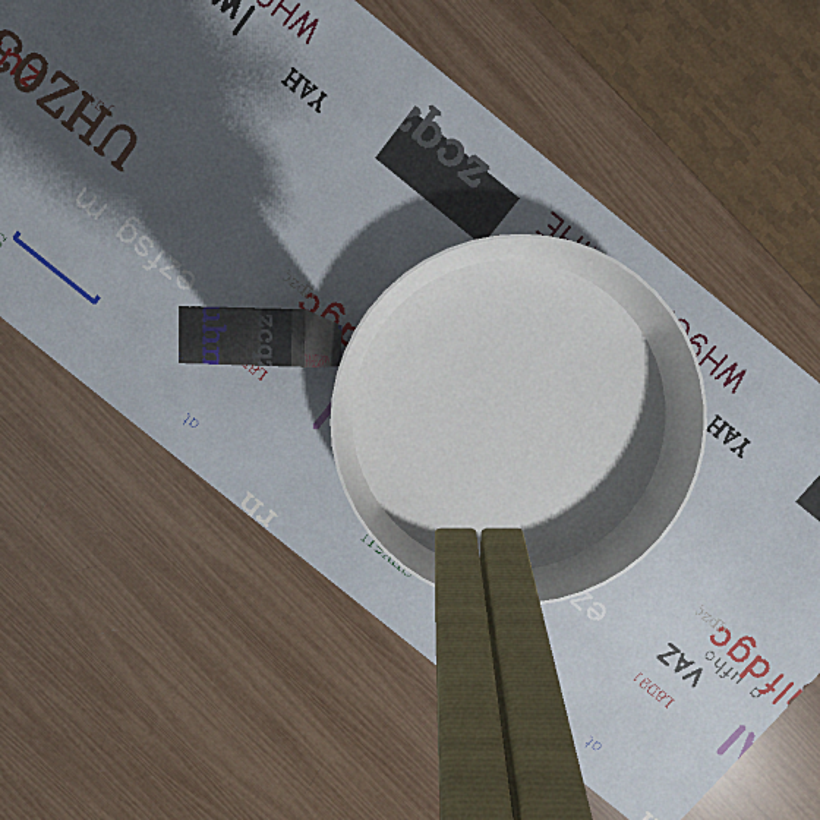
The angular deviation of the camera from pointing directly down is 5°.
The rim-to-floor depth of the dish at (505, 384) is 0.028 metres.
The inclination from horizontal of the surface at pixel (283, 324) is 0°.
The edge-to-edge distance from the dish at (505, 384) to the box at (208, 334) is 0.004 metres.
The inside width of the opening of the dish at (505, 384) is 0.147 metres.
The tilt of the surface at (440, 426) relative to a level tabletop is 0°.
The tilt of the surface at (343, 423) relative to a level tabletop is 83°.
